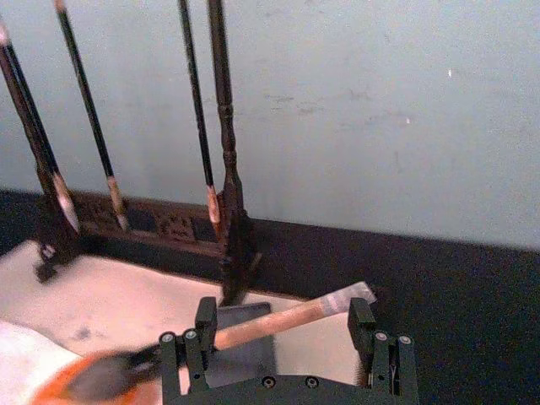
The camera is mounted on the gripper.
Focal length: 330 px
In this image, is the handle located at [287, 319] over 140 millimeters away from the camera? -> Yes
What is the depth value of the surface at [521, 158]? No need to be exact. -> The surface at [521, 158] sits about 366 millimeters away.
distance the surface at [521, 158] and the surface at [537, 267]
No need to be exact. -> I get 125 millimeters.
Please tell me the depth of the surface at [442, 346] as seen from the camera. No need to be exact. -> Depth: 296 millimeters.
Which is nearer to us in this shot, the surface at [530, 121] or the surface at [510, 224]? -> Going with the surface at [530, 121].
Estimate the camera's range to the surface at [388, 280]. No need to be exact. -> Around 374 millimeters.
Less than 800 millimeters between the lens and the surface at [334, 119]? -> Yes
